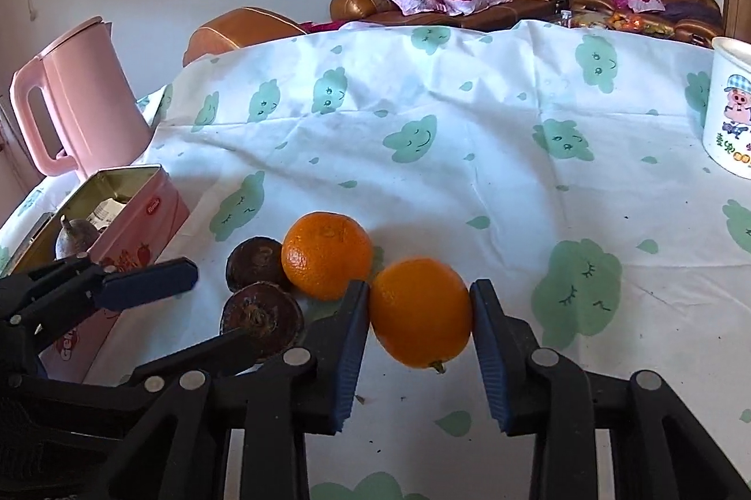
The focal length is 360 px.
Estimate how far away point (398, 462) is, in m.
0.110
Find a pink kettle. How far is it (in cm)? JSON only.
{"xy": [116, 143], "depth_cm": 34.7}
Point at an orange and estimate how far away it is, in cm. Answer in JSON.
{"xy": [327, 250], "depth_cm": 16.1}
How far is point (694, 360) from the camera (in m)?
0.114
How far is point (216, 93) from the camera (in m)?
0.405
